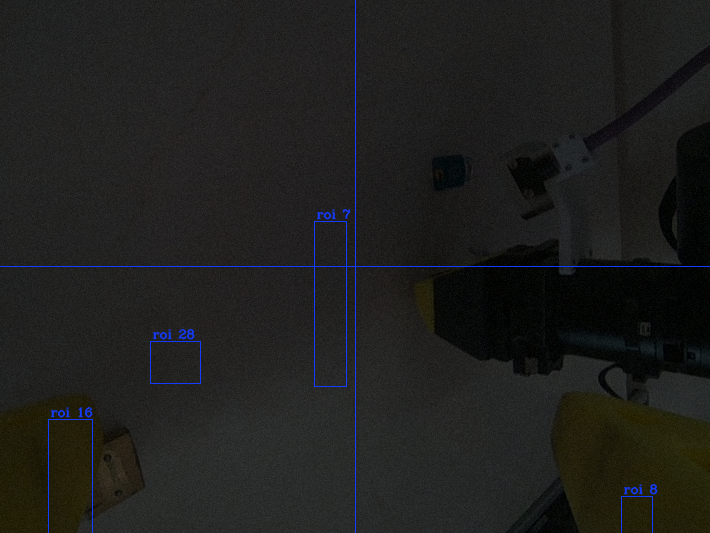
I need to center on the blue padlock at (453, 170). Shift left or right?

Right.

